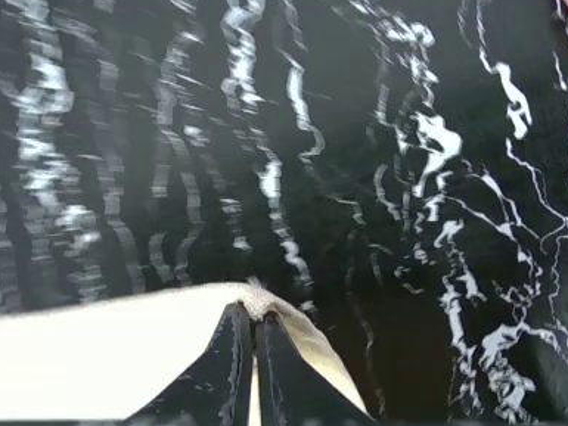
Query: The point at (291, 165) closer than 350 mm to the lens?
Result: Nope.
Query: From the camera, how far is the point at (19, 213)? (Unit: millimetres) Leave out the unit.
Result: 531
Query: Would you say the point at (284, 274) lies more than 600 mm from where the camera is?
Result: Nope.
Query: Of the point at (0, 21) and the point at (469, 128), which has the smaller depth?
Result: point at (469, 128)
